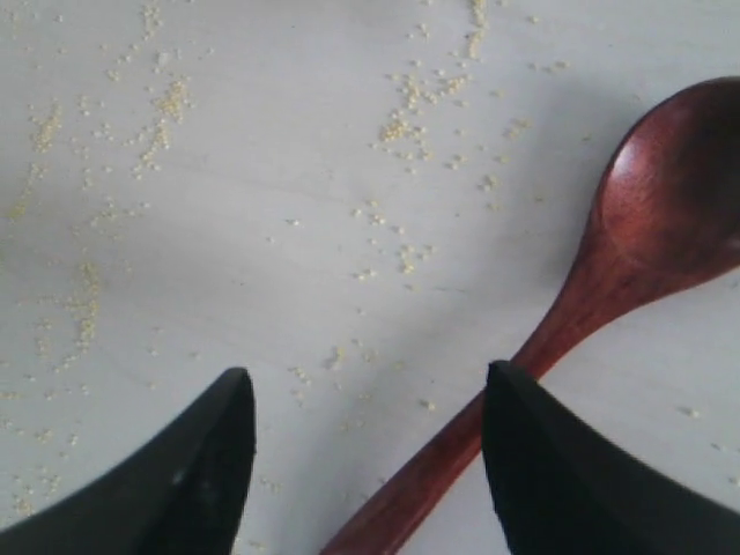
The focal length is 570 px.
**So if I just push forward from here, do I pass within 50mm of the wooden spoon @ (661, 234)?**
no

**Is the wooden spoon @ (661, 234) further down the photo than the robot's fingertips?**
no

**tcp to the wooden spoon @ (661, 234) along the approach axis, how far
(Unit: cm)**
3.5cm

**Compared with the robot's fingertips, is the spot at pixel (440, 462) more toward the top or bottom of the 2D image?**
bottom

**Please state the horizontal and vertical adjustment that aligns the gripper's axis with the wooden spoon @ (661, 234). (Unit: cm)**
right 7.5cm, up 2.6cm

